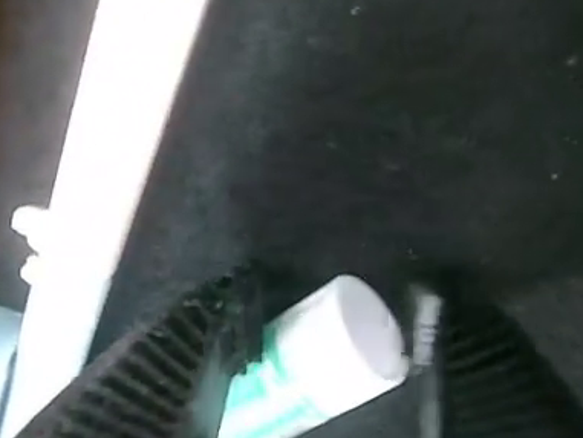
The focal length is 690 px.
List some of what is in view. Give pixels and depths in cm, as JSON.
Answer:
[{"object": "white-and-teal tube", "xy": [312, 366], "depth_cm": 11.4}]

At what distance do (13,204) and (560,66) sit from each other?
0.290 ft

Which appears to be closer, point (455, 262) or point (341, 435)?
point (455, 262)

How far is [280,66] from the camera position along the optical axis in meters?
0.099

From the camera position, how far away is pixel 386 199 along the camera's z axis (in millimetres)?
112

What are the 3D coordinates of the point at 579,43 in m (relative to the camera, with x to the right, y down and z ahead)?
(0.039, -0.024, 0.093)

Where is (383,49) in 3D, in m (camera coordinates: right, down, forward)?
(0.013, -0.024, 0.096)

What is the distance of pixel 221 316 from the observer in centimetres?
11.4

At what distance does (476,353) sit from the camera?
0.104 meters

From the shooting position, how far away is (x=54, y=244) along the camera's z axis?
11.2 centimetres

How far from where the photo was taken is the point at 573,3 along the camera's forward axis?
0.090 metres

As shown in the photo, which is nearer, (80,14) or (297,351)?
(80,14)

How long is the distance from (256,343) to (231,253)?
0.053 feet

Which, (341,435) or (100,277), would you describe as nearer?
(100,277)

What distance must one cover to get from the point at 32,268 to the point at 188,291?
26 millimetres

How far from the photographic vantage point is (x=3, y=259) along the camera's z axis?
12.4 cm

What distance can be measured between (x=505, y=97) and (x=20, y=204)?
7.9 centimetres

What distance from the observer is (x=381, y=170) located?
4.26 inches
